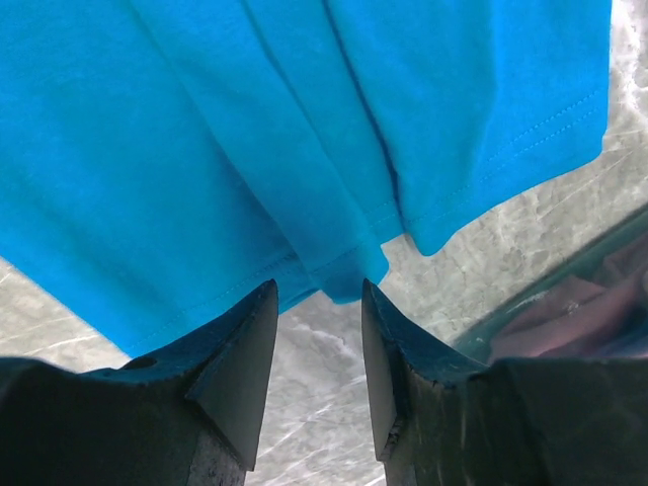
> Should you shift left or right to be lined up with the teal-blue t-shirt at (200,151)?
left
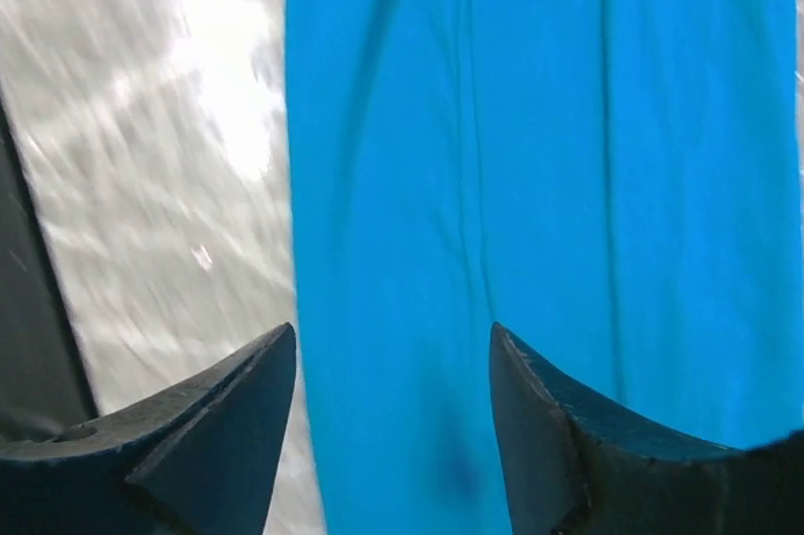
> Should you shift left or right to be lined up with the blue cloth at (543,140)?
right
